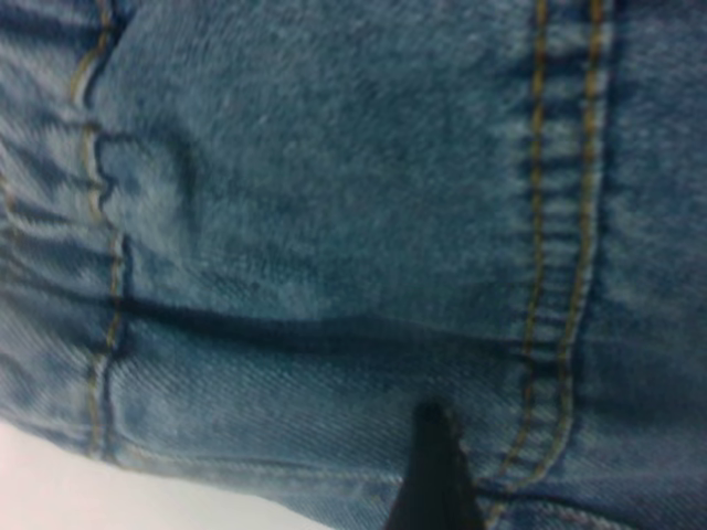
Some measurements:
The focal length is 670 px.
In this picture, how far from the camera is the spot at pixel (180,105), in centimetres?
11.6 cm
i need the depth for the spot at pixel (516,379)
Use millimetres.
119 mm
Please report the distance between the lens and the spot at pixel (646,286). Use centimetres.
11.1 cm
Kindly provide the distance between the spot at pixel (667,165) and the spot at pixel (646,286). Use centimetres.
2.0 cm
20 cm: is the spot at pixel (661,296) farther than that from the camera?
no
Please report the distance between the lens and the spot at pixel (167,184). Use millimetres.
119 mm
